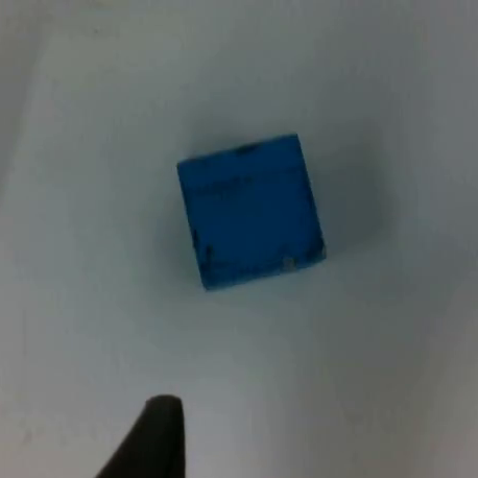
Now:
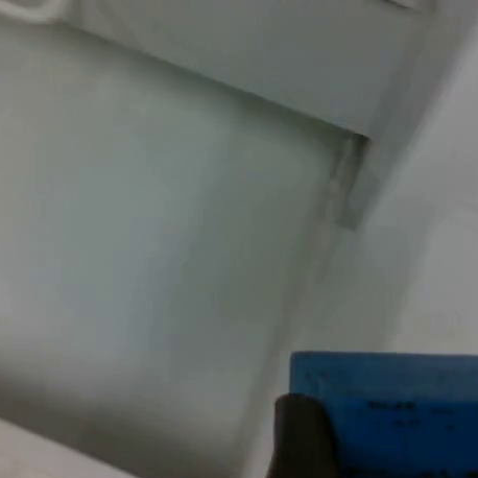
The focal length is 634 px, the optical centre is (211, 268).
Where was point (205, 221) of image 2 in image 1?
out of view
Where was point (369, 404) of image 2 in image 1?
moved
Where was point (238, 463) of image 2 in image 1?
out of view
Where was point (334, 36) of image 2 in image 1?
out of view
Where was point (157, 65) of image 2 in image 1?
out of view
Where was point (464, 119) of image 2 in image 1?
out of view
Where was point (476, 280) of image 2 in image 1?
[100, 92]
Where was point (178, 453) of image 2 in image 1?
out of view
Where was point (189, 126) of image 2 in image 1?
out of view
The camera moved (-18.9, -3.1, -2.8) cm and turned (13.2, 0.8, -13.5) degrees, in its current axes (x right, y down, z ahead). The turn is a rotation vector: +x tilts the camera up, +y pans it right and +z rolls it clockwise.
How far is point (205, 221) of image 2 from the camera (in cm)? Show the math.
Same point in image 1: out of view, so can't triangulate
Depth ≈ 35.2 cm
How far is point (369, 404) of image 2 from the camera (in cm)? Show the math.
Same point in image 1: it moved, so can't triangulate
Depth ≈ 10.8 cm
